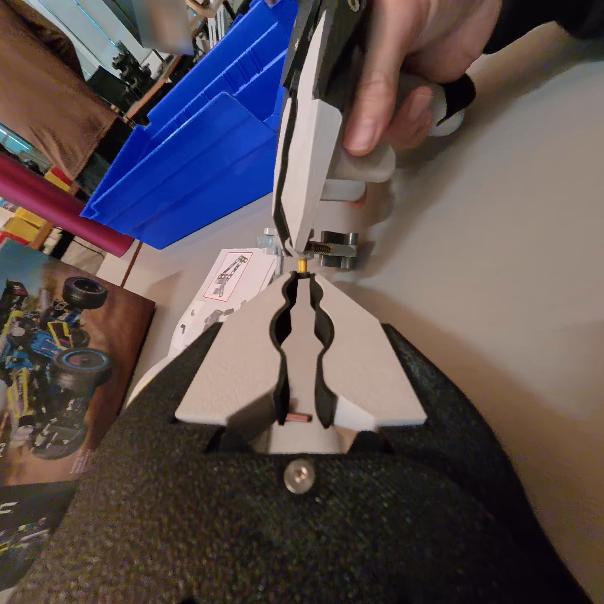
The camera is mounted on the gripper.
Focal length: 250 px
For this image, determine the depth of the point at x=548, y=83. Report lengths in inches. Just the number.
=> 6.5
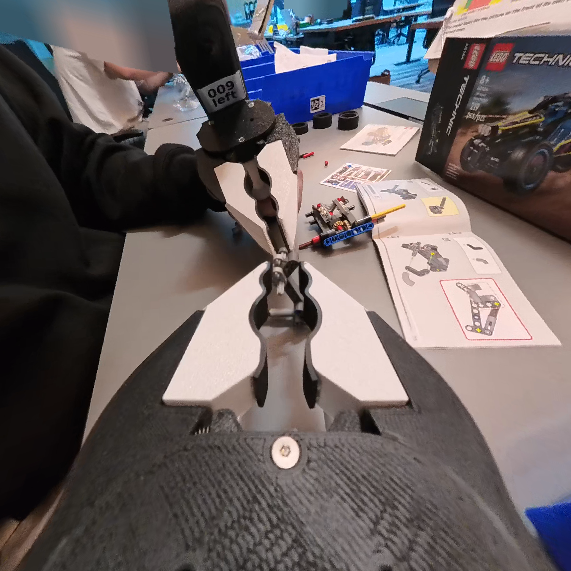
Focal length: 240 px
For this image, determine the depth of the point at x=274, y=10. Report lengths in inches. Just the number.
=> 150.4
